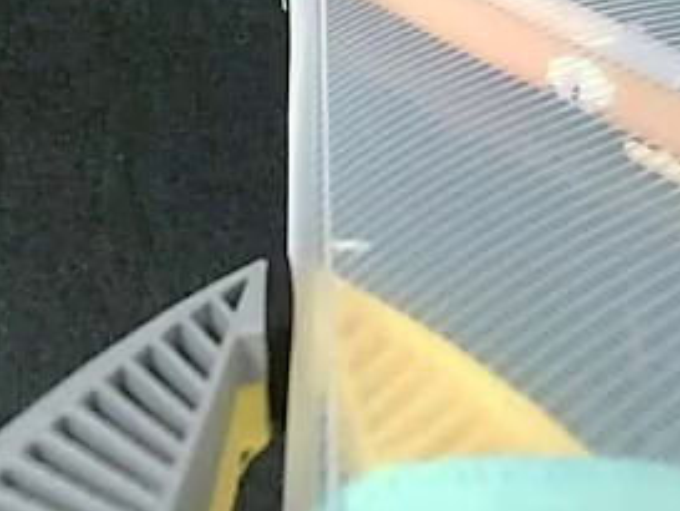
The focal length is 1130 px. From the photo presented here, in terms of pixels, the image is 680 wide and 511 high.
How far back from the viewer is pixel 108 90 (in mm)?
252

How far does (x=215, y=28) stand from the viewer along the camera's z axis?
0.816ft

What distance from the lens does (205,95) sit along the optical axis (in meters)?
0.252

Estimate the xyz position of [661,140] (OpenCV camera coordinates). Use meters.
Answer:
(0.057, -0.020, 0.202)

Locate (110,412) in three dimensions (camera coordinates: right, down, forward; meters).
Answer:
(-0.022, 0.015, 0.110)

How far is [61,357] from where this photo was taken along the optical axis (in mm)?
265

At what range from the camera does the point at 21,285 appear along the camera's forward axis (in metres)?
0.261

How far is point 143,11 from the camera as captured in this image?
0.248 m

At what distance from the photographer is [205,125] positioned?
0.254m

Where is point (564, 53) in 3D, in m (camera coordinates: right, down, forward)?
(0.041, -0.037, 0.205)

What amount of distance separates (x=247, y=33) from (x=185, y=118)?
24mm

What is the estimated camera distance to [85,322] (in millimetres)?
263

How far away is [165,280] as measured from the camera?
0.857 ft
